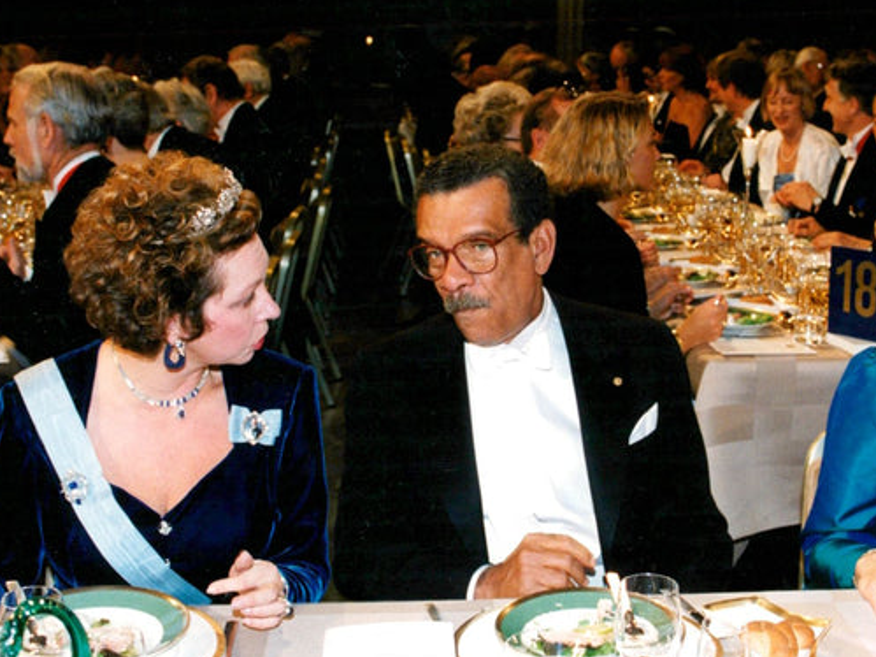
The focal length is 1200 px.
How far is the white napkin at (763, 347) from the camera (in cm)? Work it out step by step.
Endpoints: (711, 348), (812, 348)
Physical size: about 29.5 cm
Size in pixels = 812 - 711 = 101 px
Depth = focal length * physical size / size in pixels = 1200 * 29.5 / 101 = 350.5 cm
